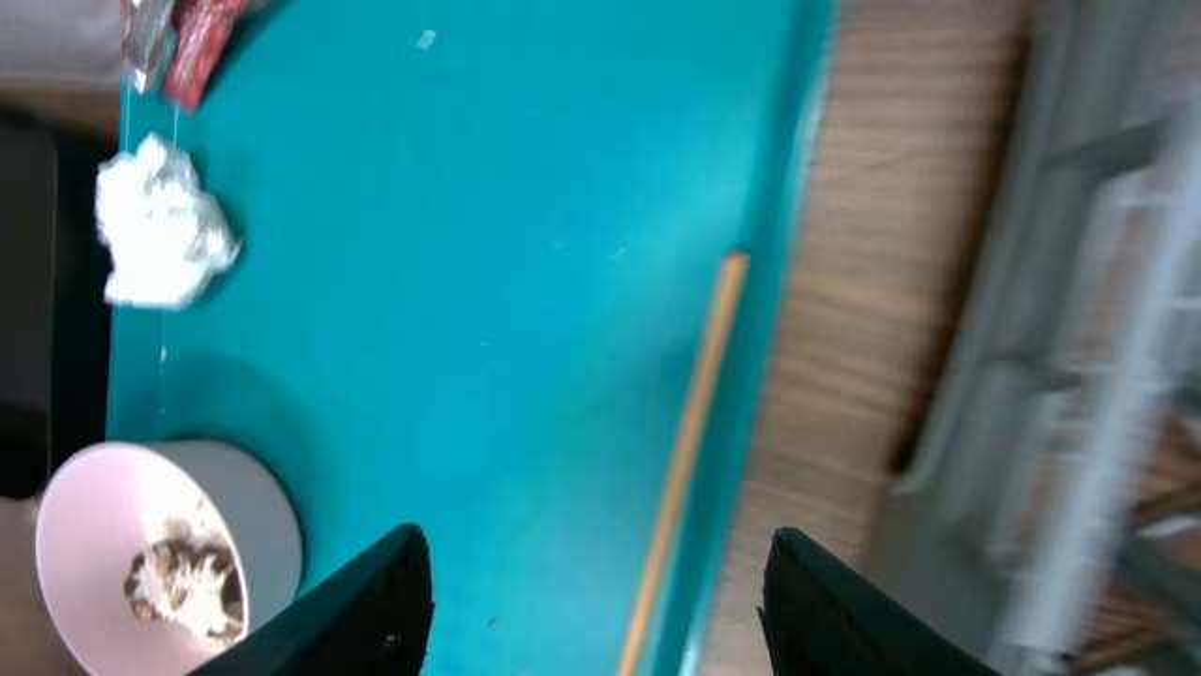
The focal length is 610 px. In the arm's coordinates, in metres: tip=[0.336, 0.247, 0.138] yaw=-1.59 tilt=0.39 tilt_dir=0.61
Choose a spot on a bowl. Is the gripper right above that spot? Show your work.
Bowl: at (126, 485)
Going straight down, the gripper lands at: (686, 384)
Error right in the image ≈ -0.259 m
Error up in the image ≈ -0.059 m
Image right, in the arm's axes = (cos(yaw), sin(yaw)) = (cos(-1.59), sin(-1.59)) = (-0.019, -1.000)
Image up, in the arm's axes = (-sin(yaw), cos(yaw)) = (1.000, -0.019)
Move = error right * image right + error up * image up = -0.259 * (-0.019, -1.000) + (-0.059) * (1.000, -0.019) = (-0.054, 0.260) m
New position = tip + move = (0.336, 0.247) + (-0.054, 0.260) = (0.282, 0.507) m
Distance to move = sqrt((-0.054)^2 + 0.260^2) = 0.266 m
Lined up (within 0.02 m)? 0.266 >= 0.02, so no
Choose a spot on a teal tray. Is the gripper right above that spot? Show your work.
Teal tray: at (494, 190)
Going straight down, the gripper lands at: (686, 384)
Error right in the image ≈ -0.080 m
Error up in the image ≈ 0.075 m
Image right, in the arm's axes = (cos(yaw), sin(yaw)) = (cos(-1.59), sin(-1.59)) = (-0.019, -1.000)
Image up, in the arm's axes = (-sin(yaw), cos(yaw)) = (1.000, -0.019)
Move = error right * image right + error up * image up = -0.080 * (-0.019, -1.000) + 0.075 * (1.000, -0.019) = (0.077, 0.079) m
New position = tip + move = (0.336, 0.247) + (0.077, 0.079) = (0.413, 0.326) m
Distance to move = sqrt(0.077^2 + 0.079^2) = 0.110 m
Lined up (within 0.02 m)? 0.110 >= 0.02, so no
